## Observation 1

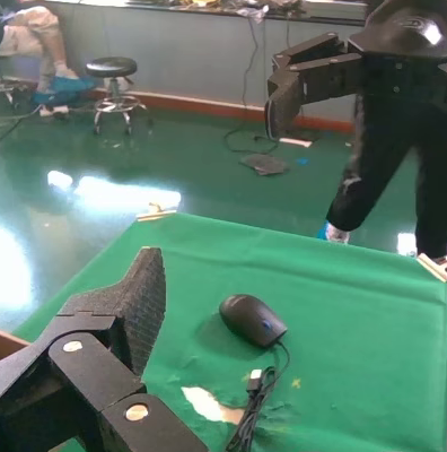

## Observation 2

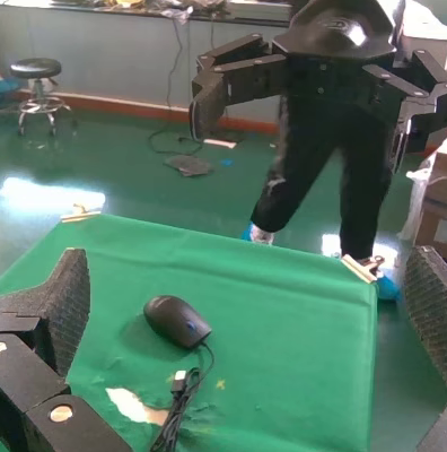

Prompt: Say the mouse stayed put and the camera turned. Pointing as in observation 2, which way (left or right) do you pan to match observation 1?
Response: left

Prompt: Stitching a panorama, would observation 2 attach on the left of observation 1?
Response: no

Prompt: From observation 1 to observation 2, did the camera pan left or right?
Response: right

